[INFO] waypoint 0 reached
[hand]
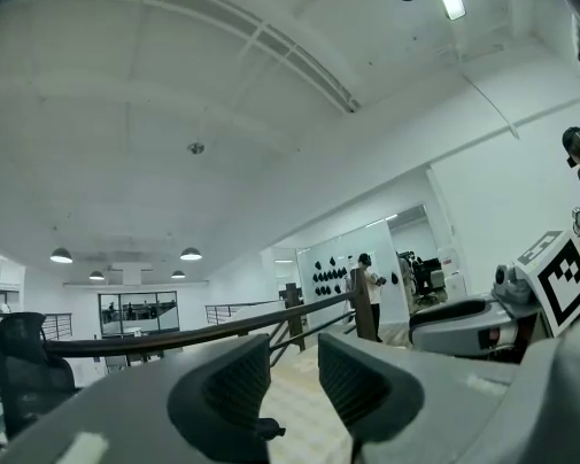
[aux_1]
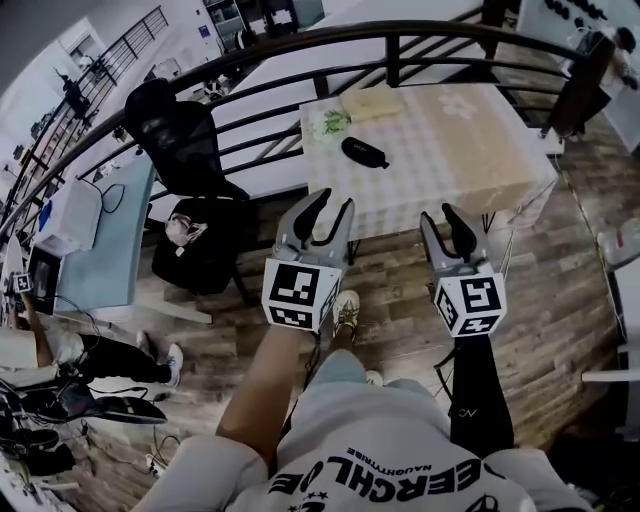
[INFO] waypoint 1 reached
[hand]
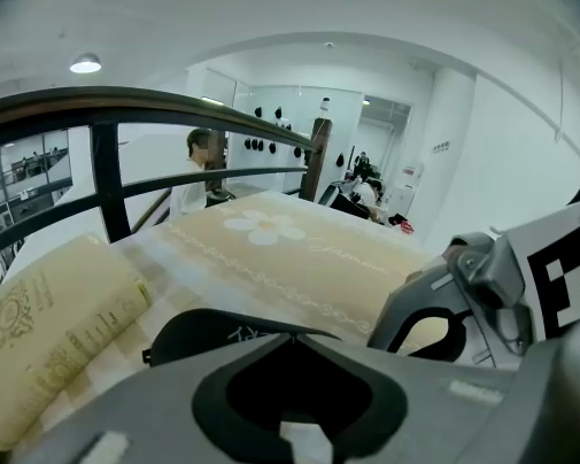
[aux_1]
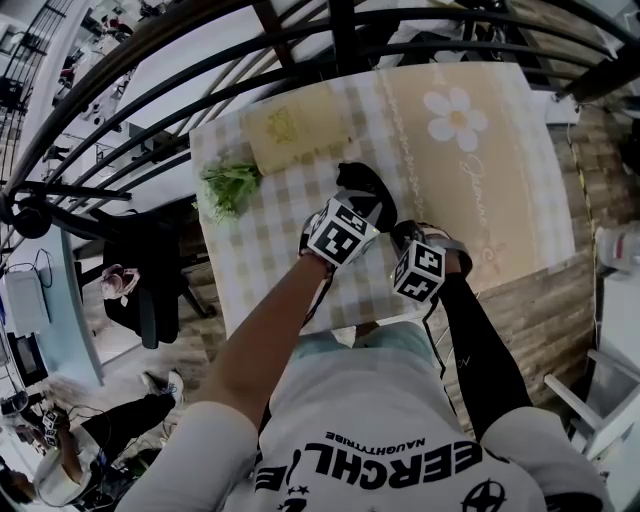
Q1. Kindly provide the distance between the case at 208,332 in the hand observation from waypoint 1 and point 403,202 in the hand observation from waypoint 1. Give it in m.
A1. around 2.79 meters

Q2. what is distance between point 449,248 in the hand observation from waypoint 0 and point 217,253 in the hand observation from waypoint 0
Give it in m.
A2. around 5.16 meters

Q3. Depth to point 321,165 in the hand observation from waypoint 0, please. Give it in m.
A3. around 2.56 meters

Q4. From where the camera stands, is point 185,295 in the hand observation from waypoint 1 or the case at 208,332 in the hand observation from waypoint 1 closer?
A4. the case at 208,332 in the hand observation from waypoint 1

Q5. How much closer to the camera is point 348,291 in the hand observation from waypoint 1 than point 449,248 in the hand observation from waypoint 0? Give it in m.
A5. 1.83 meters

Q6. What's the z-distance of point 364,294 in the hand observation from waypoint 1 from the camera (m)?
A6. around 0.23 meters

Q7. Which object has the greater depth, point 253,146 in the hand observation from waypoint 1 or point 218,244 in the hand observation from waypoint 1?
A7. point 253,146 in the hand observation from waypoint 1

